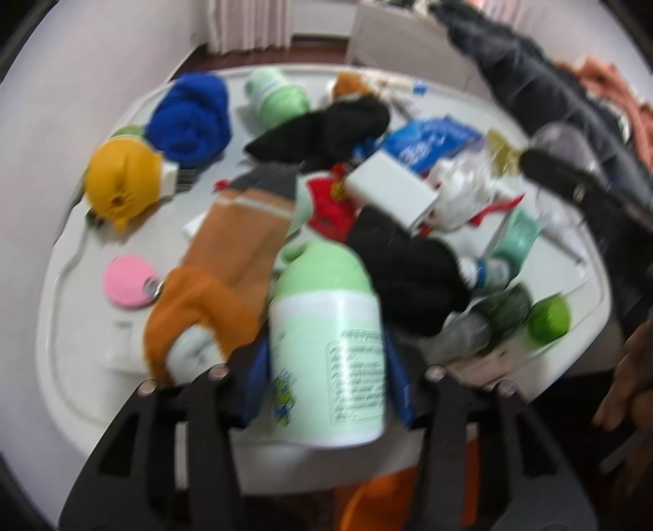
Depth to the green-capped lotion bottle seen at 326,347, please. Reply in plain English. The depth of the green-capped lotion bottle seen at 326,347 is 80 mm.
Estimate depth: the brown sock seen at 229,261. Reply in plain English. In this image, the depth of the brown sock seen at 229,261 is roughly 98 mm.
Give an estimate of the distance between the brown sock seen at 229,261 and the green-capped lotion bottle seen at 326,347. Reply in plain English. distance from the brown sock seen at 229,261 to the green-capped lotion bottle seen at 326,347 is roughly 53 mm
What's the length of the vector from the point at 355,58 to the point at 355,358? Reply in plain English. The distance separating the point at 355,58 and the point at 355,358 is roughly 1440 mm.
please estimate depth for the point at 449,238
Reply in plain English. The z-distance from the camera to the point at 449,238 is 172 mm.
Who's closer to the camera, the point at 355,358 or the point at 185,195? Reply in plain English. Between the point at 185,195 and the point at 355,358, the nearer to the camera turns out to be the point at 355,358.
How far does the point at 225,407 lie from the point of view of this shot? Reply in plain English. From the lens, the point at 225,407 is about 61 mm away.
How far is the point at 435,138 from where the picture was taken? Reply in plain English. Seen from the camera, the point at 435,138 lies at a depth of 175 mm.
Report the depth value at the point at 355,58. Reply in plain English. Along the camera's viewing axis, the point at 355,58 is 979 mm out.
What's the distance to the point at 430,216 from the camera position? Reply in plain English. In camera coordinates, the point at 430,216 has a depth of 166 mm.
